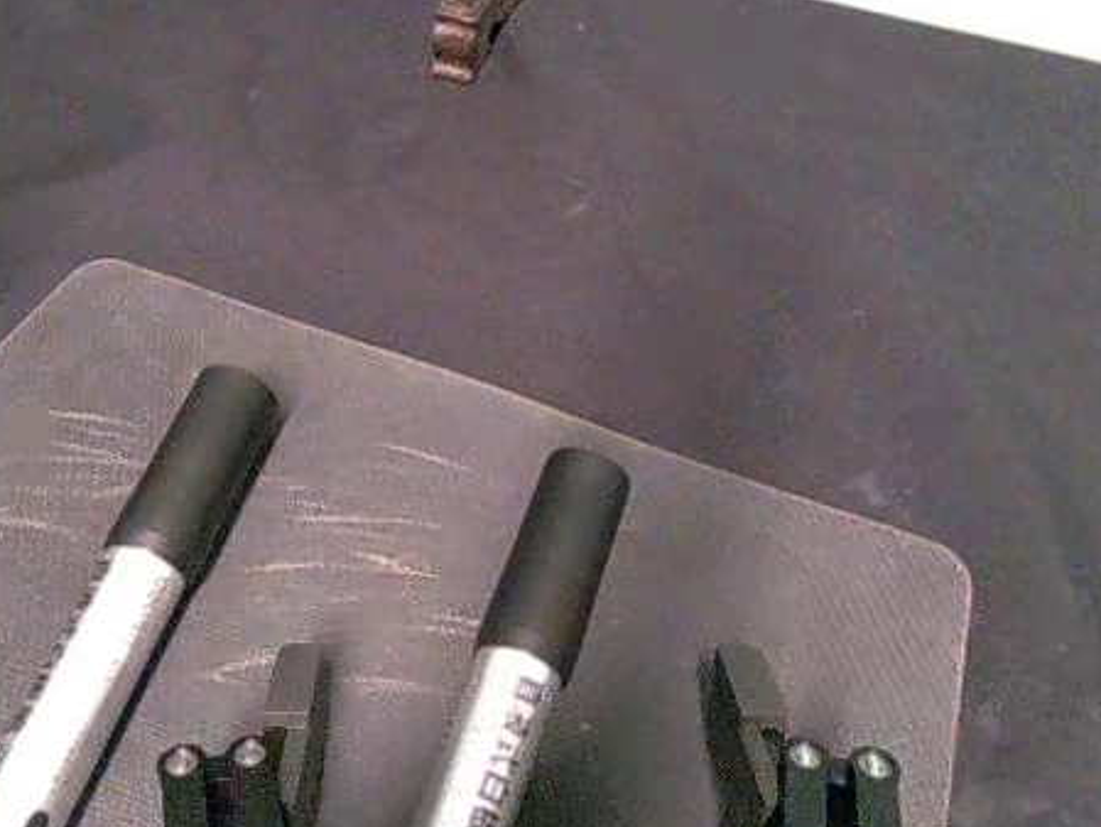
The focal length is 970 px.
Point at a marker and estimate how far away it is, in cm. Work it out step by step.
Position in the image: (163, 546)
Edges: (57, 657), (128, 696)
Span in the image = √((128 - 57)² + (696 - 657)²) = 81 px
True span ≈ 1.5 cm
Depth = focal length · true span / span in the image = 970 · 1.5 / 81 = 18.0 cm
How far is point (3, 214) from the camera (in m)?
0.27
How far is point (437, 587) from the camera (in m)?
0.20
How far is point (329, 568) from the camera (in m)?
0.20
